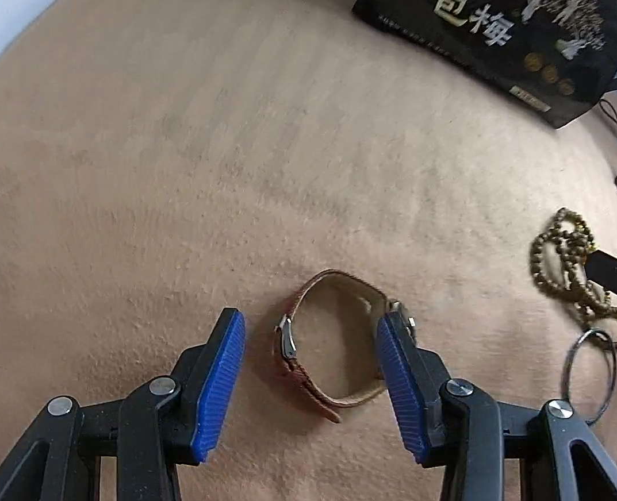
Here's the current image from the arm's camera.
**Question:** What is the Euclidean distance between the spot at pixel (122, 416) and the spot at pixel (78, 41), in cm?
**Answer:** 24.0

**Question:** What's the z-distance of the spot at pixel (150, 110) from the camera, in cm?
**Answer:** 17.0

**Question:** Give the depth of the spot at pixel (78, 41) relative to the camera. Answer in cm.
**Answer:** 17.3

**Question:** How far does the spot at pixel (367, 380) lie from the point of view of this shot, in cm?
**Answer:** 15.1

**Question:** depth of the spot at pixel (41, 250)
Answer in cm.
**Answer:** 13.2

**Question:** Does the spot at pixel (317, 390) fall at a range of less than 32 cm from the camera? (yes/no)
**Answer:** Yes.

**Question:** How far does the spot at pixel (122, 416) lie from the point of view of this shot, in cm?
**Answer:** 6.4

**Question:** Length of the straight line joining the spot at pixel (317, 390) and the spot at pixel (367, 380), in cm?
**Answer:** 3.2

